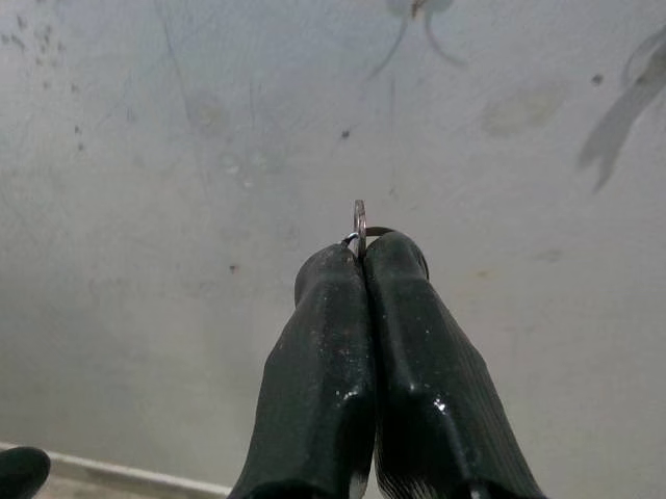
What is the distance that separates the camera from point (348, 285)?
0.07 metres

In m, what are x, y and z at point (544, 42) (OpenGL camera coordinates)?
(0.178, 0.170, -0.349)

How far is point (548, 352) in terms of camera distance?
1.641 feet

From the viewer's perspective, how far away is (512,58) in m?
0.36

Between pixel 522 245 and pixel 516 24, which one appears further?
pixel 522 245

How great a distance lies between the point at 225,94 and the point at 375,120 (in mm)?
165

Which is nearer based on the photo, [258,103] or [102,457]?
[258,103]

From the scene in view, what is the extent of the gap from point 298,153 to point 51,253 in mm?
468

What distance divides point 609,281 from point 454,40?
0.960 ft

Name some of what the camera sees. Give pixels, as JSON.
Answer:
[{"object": "key ring", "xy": [360, 219]}]

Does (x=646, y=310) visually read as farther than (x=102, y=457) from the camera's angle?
No

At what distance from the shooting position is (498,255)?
1.493 ft

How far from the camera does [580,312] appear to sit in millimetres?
463

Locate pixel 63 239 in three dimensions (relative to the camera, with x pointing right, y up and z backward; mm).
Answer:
(-409, 8, -641)

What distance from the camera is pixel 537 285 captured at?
46.1cm

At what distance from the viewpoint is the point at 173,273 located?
2.008 feet

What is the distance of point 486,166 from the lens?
41.3cm

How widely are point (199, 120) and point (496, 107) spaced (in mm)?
316
